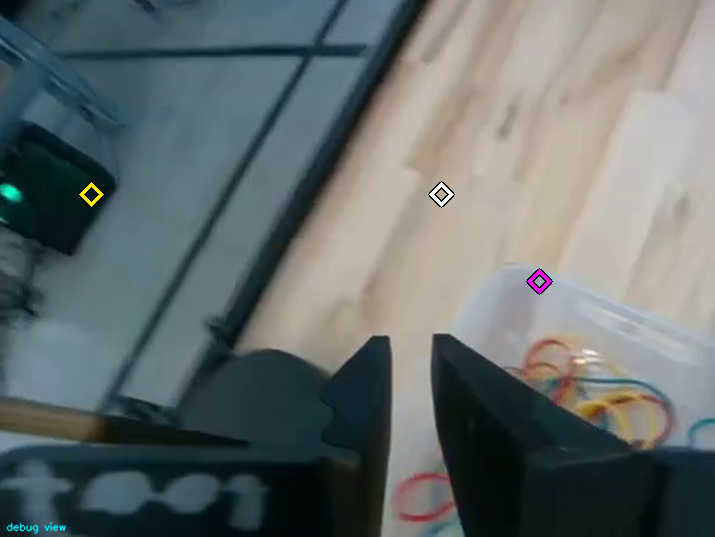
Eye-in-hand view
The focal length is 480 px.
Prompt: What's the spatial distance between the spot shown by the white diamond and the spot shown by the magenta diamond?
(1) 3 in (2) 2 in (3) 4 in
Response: (3) 4 in

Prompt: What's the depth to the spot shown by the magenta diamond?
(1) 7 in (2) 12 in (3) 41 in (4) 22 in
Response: (2) 12 in

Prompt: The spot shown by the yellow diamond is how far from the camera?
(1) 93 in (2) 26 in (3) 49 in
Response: (1) 93 in

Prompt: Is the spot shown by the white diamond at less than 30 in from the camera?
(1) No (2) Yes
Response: (2) Yes

